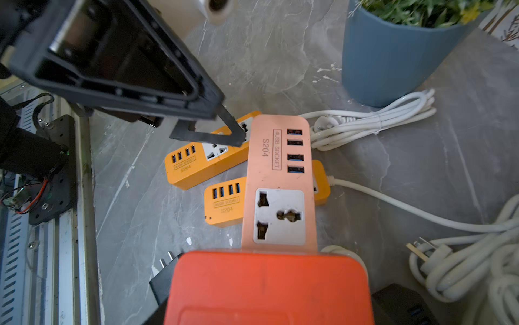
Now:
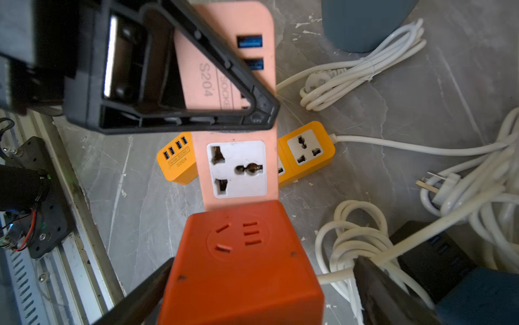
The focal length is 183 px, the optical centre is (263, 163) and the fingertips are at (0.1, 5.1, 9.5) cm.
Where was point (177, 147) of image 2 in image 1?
[185, 153]
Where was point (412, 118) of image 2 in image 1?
[413, 179]
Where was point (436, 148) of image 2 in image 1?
[433, 215]
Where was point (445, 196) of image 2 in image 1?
[433, 266]
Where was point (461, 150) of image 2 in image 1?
[458, 223]
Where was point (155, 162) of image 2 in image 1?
[162, 162]
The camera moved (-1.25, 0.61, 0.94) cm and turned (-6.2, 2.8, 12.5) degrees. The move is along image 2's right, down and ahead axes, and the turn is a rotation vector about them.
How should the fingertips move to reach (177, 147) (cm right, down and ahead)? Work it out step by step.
Same point in image 1: (185, 153)
Lens distortion: small
With the camera's turn undone = (185, 153) rotated by (6.2, -2.8, -12.5) degrees = (171, 151)
Disparity in x = 171 − 177 = -6 px, too small to triangulate
Depth ≈ 24.5 cm
Right of the camera ≈ -11.7 cm
Down from the camera ≈ -2.0 cm
Offset = (right, down, depth) − fingertips = (-11.7, -2.0, 24.5) − (0.1, 5.1, 9.5) = (-11.8, -7.1, 15.0) cm
Between the fingers? no
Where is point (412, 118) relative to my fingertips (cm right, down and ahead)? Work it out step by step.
Same point in image 1: (413, 179)
Lens distortion: small
With the camera's turn undone = (413, 179) rotated by (6.2, -2.8, -12.5) degrees = (397, 128)
Disparity in x = 397 − 412 = -15 px
Pixels from centre = 397 − 263 = 134 px
Depth = (focal length × move right − pixels from centre × move ahead) / disparity = (183 × (-1.25) − 134 × 0.94) / (-15) = (-228.75 − 125.96) / (-15) = -354.71 / (-15) = 23.6 cm
Right of the camera ≈ 19.2 cm
Down from the camera ≈ -5.4 cm
Offset = (right, down, depth) − fingertips = (19.2, -5.4, 23.6) − (0.1, 5.1, 9.5) = (19.1, -10.5, 14.1) cm
Between the fingers? no
